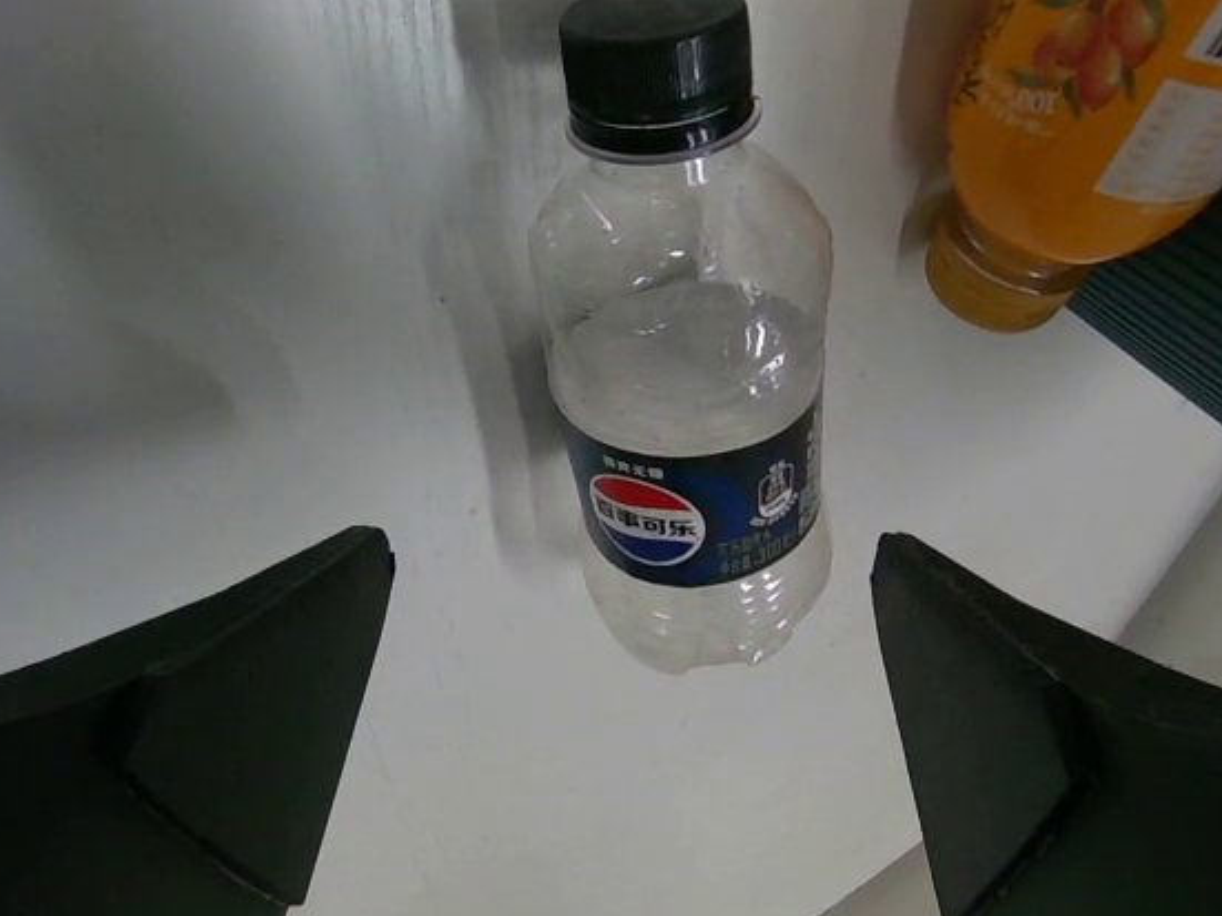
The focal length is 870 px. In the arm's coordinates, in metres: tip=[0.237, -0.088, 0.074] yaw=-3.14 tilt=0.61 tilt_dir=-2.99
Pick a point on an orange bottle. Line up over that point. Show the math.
Orange bottle: at (1149, 41)
Spot straight below the gripper: (465, 354)
Gap right in the image ≈ 0.114 m
Gap up in the image ≈ 0.060 m
Image right, in the arm's axes = (cos(yaw), sin(yaw)) = (cos(-3.14), sin(-3.14)) = (-1.000, -0.002)
Image up, in the arm's axes = (-sin(yaw), cos(yaw)) = (0.002, -1.000)
Move = gap right × image right + gap up × image up = 0.114 × (-1.000, -0.002) + 0.060 × (0.002, -1.000) = (-0.114, -0.060) m
Target = tip + move = (0.237, -0.088) + (-0.114, -0.060) = (0.123, -0.148) m
Length of the move = √((-0.114)² + (-0.060)²) = 0.129 m
Lined up before the move (within 0.02 m)? 0.129 ≥ 0.02, so no
